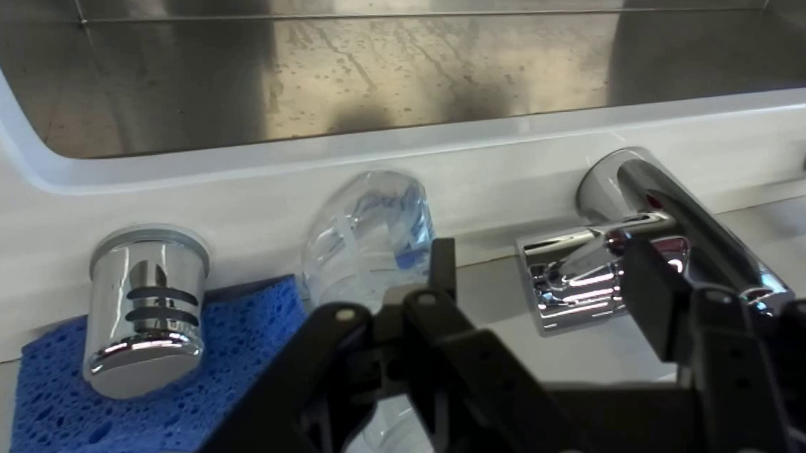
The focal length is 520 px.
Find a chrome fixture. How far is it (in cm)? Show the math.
Position in the image: (151, 259)
Endpoints: (140, 395), (153, 225)
Apparent size = √((153 - 140)² + (395 - 225)²) = 170 px
Actual size ≈ 6.7 cm
Distance from the camera = focal length · actual size / apparent size = 520 · 6.7 / 170 = 20.5 cm
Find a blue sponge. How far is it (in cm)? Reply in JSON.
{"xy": [69, 422], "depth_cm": 19.8}
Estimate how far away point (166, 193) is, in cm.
21.0
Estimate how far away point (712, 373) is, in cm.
9.0
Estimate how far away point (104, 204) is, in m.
0.20
